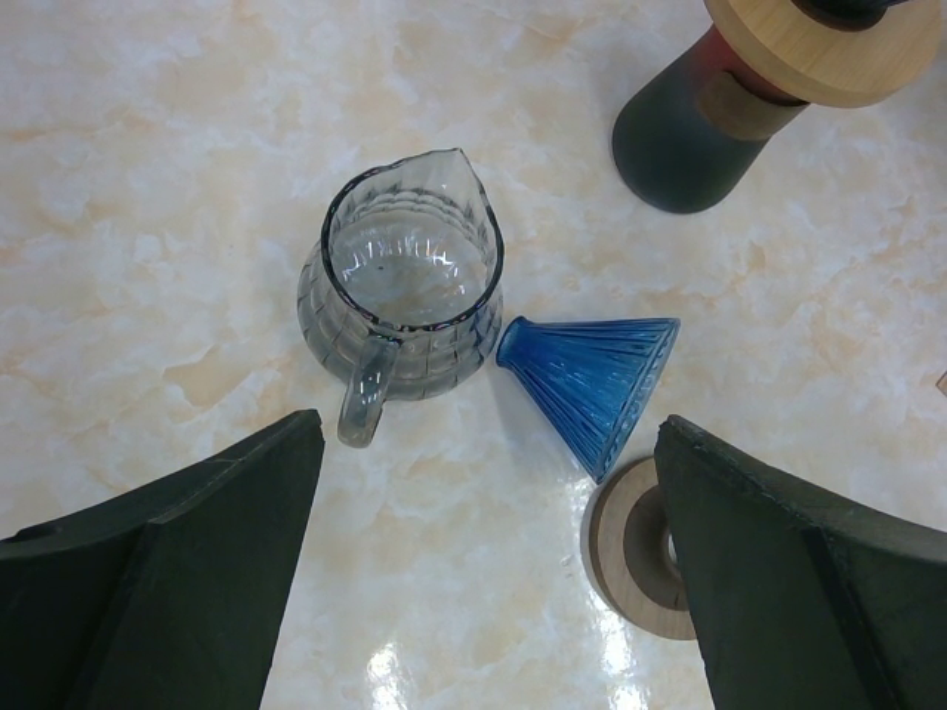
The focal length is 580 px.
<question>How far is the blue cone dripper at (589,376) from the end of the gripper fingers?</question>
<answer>~14.3 centimeters.</answer>
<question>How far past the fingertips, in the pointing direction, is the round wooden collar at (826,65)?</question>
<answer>~17.2 centimeters.</answer>
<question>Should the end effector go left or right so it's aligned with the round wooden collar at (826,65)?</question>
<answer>Right.</answer>
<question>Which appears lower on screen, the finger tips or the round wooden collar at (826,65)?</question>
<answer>The finger tips.</answer>
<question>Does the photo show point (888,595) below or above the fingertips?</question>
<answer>Below.</answer>
